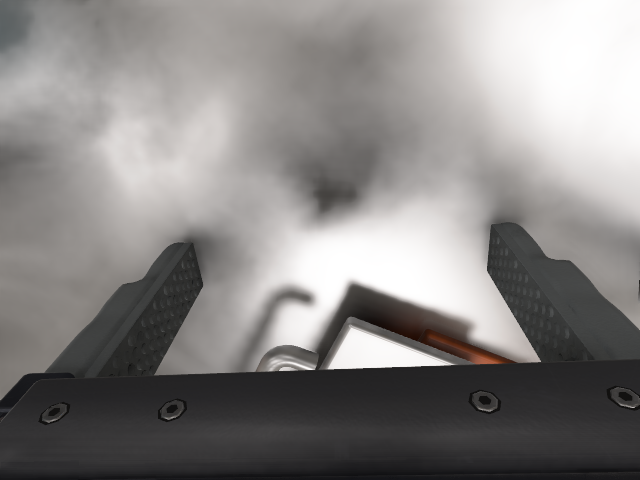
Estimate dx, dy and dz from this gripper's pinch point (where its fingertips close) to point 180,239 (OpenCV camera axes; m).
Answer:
(-0.061, -0.006, 0.000)

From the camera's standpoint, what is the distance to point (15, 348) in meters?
0.193

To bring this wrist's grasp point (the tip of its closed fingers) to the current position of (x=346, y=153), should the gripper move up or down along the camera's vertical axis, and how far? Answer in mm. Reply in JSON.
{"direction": "up", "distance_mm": 36}

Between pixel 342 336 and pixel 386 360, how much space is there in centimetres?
2.0

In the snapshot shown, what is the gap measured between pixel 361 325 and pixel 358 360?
0.015m

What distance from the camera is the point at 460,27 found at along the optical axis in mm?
128

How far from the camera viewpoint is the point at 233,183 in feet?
0.501

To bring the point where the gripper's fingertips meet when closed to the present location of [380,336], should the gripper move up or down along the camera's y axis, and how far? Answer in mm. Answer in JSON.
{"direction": "down", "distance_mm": 30}

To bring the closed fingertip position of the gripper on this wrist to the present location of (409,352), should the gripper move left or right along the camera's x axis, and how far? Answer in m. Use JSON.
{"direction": "right", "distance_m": 0.026}

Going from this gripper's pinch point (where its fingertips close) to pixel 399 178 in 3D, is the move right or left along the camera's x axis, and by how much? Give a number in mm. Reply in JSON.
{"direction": "right", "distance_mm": 20}

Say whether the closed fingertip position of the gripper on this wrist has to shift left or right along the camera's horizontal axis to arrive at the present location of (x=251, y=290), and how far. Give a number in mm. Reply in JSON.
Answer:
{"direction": "left", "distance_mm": 35}

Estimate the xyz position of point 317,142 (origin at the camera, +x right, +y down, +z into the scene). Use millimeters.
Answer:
(-1, -33, 145)

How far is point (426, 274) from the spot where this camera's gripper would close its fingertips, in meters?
0.035

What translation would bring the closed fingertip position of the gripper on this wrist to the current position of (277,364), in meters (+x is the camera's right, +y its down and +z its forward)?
(-0.023, 0.039, -0.008)

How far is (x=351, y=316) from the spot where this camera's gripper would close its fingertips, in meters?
0.029

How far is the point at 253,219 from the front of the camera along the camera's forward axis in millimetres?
159

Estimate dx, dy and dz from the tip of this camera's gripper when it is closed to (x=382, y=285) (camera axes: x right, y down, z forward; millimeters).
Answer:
(17, 12, 5)

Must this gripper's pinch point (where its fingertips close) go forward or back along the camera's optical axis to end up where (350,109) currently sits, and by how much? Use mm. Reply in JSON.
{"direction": "back", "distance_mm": 24}

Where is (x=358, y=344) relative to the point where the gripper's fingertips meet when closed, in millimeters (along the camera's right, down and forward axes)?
(7, 33, -4)

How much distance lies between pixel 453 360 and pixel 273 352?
68 millimetres
